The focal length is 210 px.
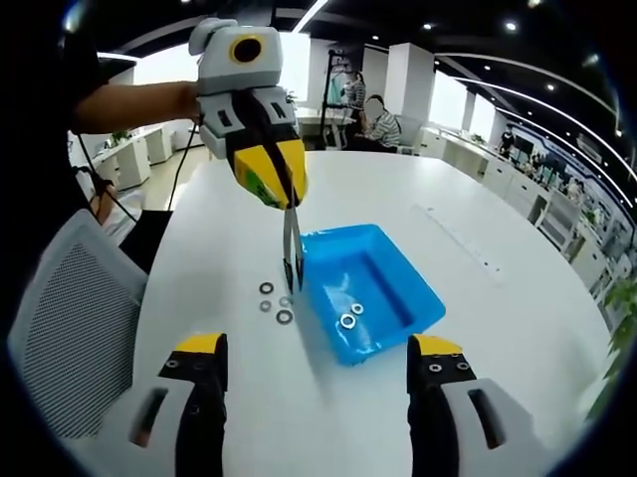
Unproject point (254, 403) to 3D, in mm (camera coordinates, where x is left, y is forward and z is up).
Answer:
(62, 150, -153)

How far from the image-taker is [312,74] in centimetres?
309.8

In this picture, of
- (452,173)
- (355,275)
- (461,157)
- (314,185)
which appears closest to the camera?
(355,275)

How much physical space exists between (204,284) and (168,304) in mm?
61

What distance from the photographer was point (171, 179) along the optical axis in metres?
2.280

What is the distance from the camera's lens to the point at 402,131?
207.2 centimetres

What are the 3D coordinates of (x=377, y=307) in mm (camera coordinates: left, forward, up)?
(-73, 249, -81)

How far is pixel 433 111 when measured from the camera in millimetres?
3512

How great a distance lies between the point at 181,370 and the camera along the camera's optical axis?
0.087 metres

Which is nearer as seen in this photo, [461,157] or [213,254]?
[213,254]

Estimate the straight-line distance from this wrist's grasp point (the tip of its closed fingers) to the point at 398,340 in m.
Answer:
0.081

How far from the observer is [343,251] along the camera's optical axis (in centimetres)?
30.7

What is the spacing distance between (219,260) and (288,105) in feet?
0.776

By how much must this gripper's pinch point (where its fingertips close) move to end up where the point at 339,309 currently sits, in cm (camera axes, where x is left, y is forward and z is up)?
(-2.1, 11.9, -1.8)

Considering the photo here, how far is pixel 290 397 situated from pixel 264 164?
0.201 metres

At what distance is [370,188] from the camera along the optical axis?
1.745 feet

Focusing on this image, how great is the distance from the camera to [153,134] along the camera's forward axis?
246.0cm

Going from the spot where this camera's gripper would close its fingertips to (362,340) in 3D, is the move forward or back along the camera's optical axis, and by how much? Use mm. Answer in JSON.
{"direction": "forward", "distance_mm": 87}

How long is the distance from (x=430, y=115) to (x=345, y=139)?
3.037m

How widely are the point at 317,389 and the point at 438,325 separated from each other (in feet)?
0.567

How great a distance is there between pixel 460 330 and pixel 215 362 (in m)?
0.284

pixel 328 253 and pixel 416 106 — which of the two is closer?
pixel 328 253

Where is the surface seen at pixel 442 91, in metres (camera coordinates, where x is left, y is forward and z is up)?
(-2.775, 3.209, 3.426)

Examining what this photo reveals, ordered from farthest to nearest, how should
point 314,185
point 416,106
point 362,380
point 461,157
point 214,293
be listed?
point 416,106 → point 461,157 → point 314,185 → point 214,293 → point 362,380

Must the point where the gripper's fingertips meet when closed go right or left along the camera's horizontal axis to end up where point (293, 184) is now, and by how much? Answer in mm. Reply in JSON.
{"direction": "left", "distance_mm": 21}

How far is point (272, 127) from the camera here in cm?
14.0

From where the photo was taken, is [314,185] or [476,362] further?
[314,185]
